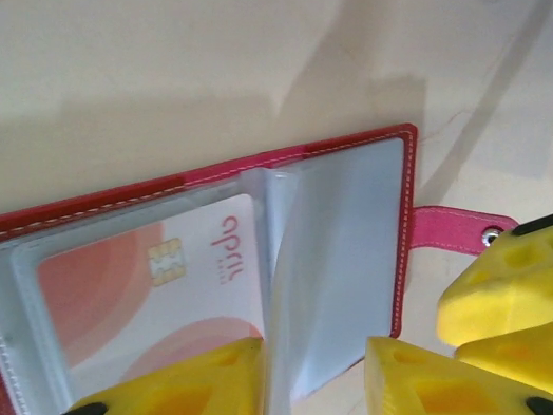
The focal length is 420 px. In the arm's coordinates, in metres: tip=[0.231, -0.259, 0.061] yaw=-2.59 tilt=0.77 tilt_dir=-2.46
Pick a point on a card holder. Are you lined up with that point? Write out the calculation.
Card holder: pixel (403, 215)
Where the gripper would land if lowered vertically: (224, 292)
Error right in the picture ≈ 0.086 m
Error up in the picture ≈ -0.001 m
Picture right, in the arm's axes = (cos(yaw), sin(yaw)) = (cos(-2.59), sin(-2.59)) = (-0.852, -0.524)
Picture up, in the arm's axes = (-sin(yaw), cos(yaw)) = (0.524, -0.852)
Move = error right × picture right + error up × picture up = 0.086 × (-0.852, -0.524) + (-0.001) × (0.524, -0.852) = (-0.074, -0.044) m
Goal = tip + move = (0.231, -0.259) + (-0.074, -0.044) = (0.157, -0.303) m
Length of the move = √((-0.074)² + (-0.044)²) = 0.086 m
Lined up (within 0.02 m)? 0.086 ≥ 0.02, so no
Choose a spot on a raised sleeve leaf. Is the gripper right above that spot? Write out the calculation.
Raised sleeve leaf: pixel (329, 234)
Where the gripper would land if lowered vertically: (224, 292)
Error right in the picture ≈ 0.042 m
Error up in the picture ≈ 0.005 m
Picture right, in the arm's axes = (cos(yaw), sin(yaw)) = (cos(-2.59), sin(-2.59)) = (-0.852, -0.524)
Picture up, in the arm's axes = (-sin(yaw), cos(yaw)) = (0.524, -0.852)
Move = error right × picture right + error up × picture up = 0.042 × (-0.852, -0.524) + 0.005 × (0.524, -0.852) = (-0.033, -0.026) m
Goal = tip + move = (0.231, -0.259) + (-0.033, -0.026) = (0.198, -0.285) m
Length of the move = √((-0.033)² + (-0.026)²) = 0.042 m
Lined up (within 0.02 m)? 0.042 ≥ 0.02, so no
